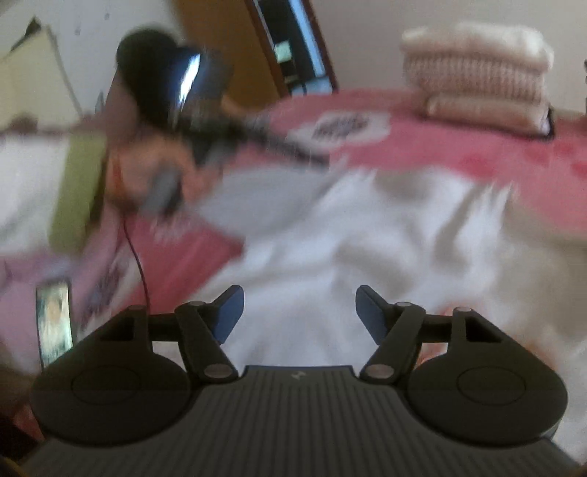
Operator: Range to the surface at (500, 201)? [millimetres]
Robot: 248
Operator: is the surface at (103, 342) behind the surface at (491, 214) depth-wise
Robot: No.
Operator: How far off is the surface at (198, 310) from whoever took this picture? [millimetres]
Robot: 90
